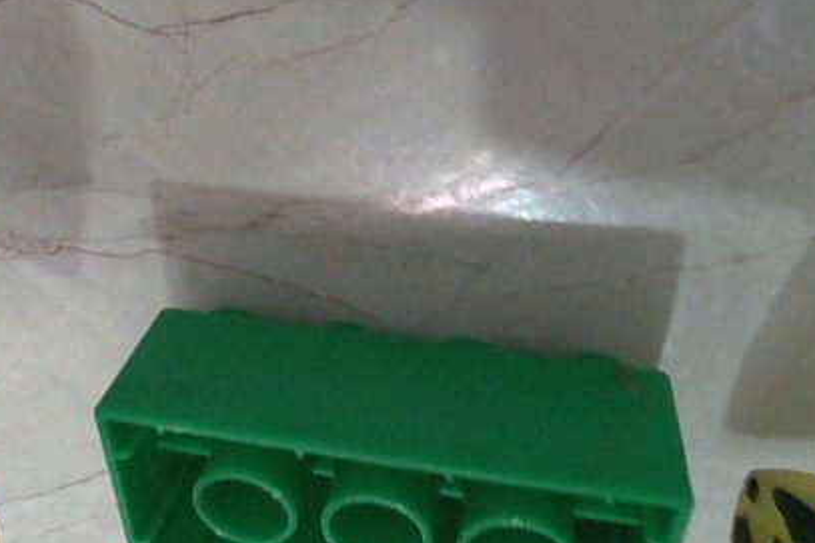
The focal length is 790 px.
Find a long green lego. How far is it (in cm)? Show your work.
Position in the image: (453, 489)
Endpoints: (96, 413), (684, 528)
Apparent size = √((684 − 96)² + (528 − 413)²) = 599 px
Physical size ≈ 6.3 cm
Depth = focal length × physical size ÷ apparent size = 790 × 6.3 ÷ 599 = 8.3 cm
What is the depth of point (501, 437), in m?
0.08
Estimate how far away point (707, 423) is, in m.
0.10
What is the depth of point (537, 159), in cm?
8.6
